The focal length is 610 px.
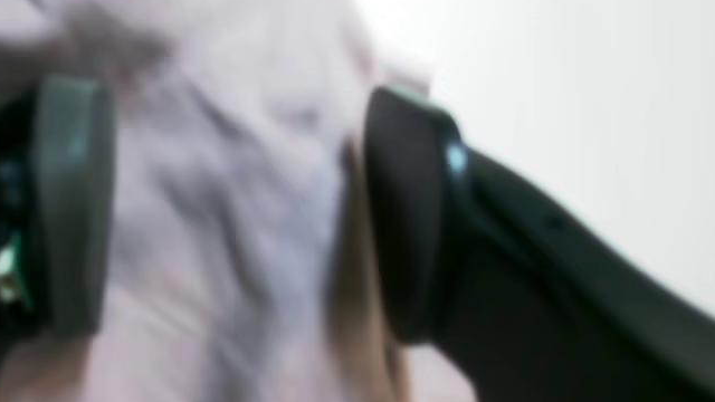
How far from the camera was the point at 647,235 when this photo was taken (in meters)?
0.232

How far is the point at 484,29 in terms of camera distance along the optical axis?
0.698 feet

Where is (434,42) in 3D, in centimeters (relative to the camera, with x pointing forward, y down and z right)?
(20.5, -5.2, 2.4)

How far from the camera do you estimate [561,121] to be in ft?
0.728

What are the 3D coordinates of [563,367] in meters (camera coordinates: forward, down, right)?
(0.077, 0.019, 0.023)

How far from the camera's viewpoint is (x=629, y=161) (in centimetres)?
23.1

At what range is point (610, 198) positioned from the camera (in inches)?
8.94

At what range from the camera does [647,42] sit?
236mm

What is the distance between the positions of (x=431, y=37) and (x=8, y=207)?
6.15 inches

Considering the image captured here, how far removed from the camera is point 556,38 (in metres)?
0.223

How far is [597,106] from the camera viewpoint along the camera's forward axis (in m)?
0.227

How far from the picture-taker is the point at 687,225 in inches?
9.37

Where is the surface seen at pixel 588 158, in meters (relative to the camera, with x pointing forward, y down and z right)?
(0.225, -0.015, 0.075)
